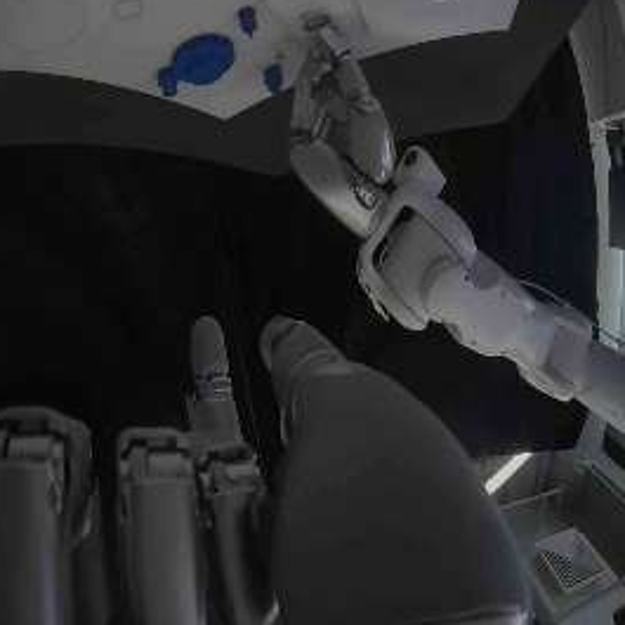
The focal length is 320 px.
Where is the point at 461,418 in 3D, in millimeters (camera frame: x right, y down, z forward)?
(650, 341, 1261)

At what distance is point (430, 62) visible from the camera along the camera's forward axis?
15.37 inches

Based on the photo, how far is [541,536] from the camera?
2214 millimetres

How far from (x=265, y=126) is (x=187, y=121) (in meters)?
0.148

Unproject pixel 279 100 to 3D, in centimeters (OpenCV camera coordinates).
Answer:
(-4.3, -25.3, 44.1)

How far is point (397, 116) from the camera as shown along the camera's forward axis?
1.956ft

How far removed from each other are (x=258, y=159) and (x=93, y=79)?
1.519 ft

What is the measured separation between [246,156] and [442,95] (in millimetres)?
390

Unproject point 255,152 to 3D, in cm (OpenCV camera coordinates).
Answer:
(-11.1, -27.0, 63.7)

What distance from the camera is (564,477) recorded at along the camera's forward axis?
246.1 centimetres

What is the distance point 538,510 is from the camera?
2.425 meters

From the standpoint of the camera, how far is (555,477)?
2476 mm

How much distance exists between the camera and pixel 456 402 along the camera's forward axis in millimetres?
1241

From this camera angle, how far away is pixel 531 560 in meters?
2.075

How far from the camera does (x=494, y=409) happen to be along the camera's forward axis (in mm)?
1266

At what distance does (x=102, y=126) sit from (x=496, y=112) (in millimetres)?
696
